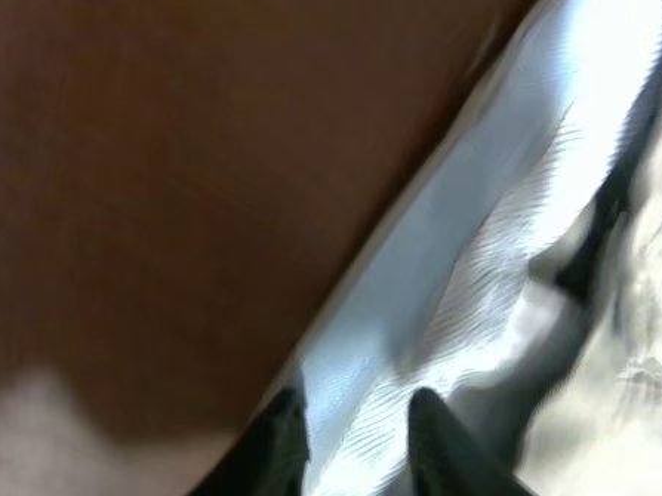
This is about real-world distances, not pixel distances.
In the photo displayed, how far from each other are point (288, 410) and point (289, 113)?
5.1cm

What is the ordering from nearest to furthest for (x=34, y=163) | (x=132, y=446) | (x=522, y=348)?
1. (x=34, y=163)
2. (x=132, y=446)
3. (x=522, y=348)

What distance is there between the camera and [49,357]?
7.5 centimetres

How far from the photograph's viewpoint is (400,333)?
0.333 ft

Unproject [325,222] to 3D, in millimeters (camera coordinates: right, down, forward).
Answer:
(-1, -4, 86)

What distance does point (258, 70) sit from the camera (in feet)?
0.237

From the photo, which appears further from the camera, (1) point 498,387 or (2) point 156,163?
(1) point 498,387

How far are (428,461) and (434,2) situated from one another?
0.251 ft

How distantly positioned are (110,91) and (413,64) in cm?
4.9

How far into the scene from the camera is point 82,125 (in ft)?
0.216

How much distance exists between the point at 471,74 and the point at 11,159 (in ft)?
0.247

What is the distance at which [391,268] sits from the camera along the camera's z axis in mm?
95

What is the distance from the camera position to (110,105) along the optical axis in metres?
0.066

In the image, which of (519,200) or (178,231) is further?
(519,200)

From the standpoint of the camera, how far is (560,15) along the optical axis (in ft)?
0.301

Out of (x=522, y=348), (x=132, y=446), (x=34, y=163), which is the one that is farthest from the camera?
(x=522, y=348)

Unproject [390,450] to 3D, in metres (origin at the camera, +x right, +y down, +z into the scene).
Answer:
(0.014, 0.047, 0.110)

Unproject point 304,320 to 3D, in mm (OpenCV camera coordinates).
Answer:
(-5, 14, 92)

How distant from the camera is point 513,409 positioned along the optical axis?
12.6 centimetres

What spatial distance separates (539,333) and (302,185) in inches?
2.88

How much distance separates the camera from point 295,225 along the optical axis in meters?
0.084

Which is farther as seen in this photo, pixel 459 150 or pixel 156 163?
pixel 459 150

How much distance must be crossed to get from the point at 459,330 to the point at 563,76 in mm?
58
